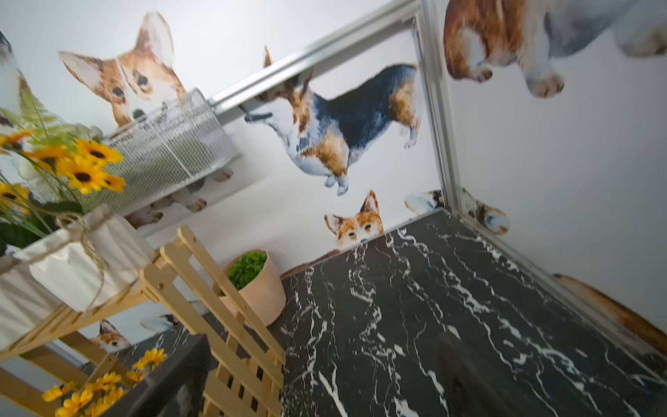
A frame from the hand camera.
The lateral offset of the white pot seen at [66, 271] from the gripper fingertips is 9.6 in left.
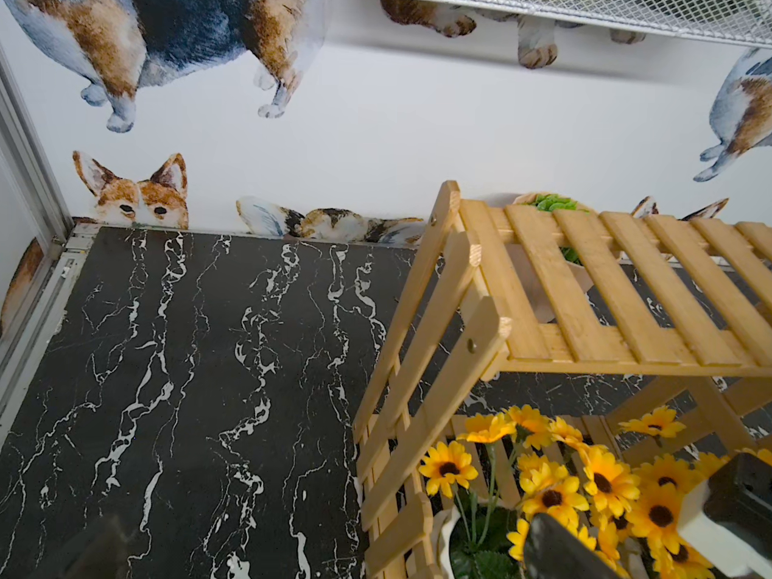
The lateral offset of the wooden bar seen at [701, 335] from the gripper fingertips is 6.8 in right.
